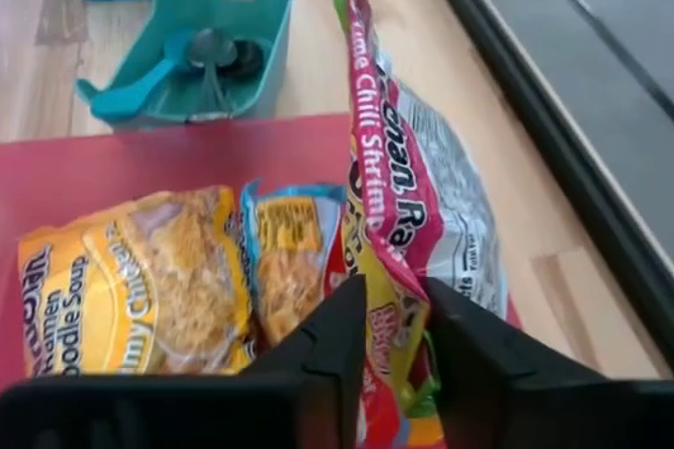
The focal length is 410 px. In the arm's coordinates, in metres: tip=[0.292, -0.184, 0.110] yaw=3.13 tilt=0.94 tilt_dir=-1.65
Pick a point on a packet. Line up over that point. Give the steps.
Packet: pixel (137, 307)
Where the gripper would land: (395, 293)
Gap right in the image ≈ -0.099 m
Gap up in the image ≈ 0.022 m, ignoring height (the point only appears below the landing spot because of the viewpoint)
Image right, in the arm's axes = (cos(yaw), sin(yaw)) = (cos(3.13), sin(3.13)) = (-1.000, 0.012)
Image up, in the arm's axes = (-sin(yaw), cos(yaw)) = (-0.012, -1.000)
Move = gap right × image right + gap up × image up = -0.099 × (-1.000, 0.012) + 0.022 × (-0.012, -1.000) = (0.099, -0.023) m
Target = tip + move = (0.292, -0.184) + (0.099, -0.023) = (0.391, -0.207) m
Length of the move = √(0.099² + (-0.023)²) = 0.102 m
Lined up to begin with (within 0.02 m)? 0.102 ≥ 0.02, so no
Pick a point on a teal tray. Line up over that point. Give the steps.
Teal tray: pixel (252, 18)
Where the gripper would land: (395, 293)
Gap right in the image ≈ -0.085 m
Gap up in the image ≈ 0.269 m
Image right, in the arm's axes = (cos(yaw), sin(yaw)) = (cos(3.13), sin(3.13)) = (-1.000, 0.012)
Image up, in the arm's axes = (-sin(yaw), cos(yaw)) = (-0.012, -1.000)
Move = gap right × image right + gap up × image up = -0.085 × (-1.000, 0.012) + 0.269 × (-0.012, -1.000) = (0.082, -0.270) m
Target = tip + move = (0.292, -0.184) + (0.082, -0.270) = (0.374, -0.454) m
Length of the move = √(0.082² + (-0.270)²) = 0.282 m
Lined up to begin with (within 0.02 m)? 0.282 ≥ 0.02, so no
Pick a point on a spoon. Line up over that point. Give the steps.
Spoon: pixel (120, 101)
Where the gripper would land: (395, 293)
Gap right in the image ≈ -0.124 m
Gap up in the image ≈ 0.119 m
Image right, in the arm's axes = (cos(yaw), sin(yaw)) = (cos(3.13), sin(3.13)) = (-1.000, 0.012)
Image up, in the arm's axes = (-sin(yaw), cos(yaw)) = (-0.012, -1.000)
Move = gap right × image right + gap up × image up = -0.124 × (-1.000, 0.012) + 0.119 × (-0.012, -1.000) = (0.123, -0.120) m
Target = tip + move = (0.292, -0.184) + (0.123, -0.120) = (0.415, -0.304) m
Length of the move = √(0.123² + (-0.120)²) = 0.172 m
Lined up to begin with (within 0.02 m)? 0.172 ≥ 0.02, so no
